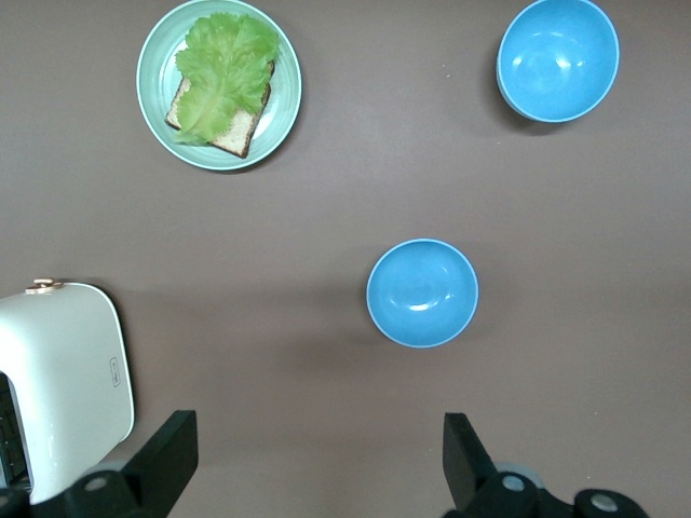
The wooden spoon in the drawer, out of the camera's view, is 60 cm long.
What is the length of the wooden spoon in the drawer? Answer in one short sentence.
The wooden spoon is 60 cm long.
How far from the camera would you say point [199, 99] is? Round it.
about 49 cm
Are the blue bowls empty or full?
Both are empty
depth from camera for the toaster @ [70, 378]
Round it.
about 45 cm
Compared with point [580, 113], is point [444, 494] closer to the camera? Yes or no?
no
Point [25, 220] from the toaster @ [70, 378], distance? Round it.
about 24 cm
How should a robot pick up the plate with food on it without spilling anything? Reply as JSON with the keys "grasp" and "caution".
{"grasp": "grip the rim firmly at a clear spot", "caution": "keep it level and move slowly so the food doesn't slide off"}
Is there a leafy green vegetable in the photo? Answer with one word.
Yes
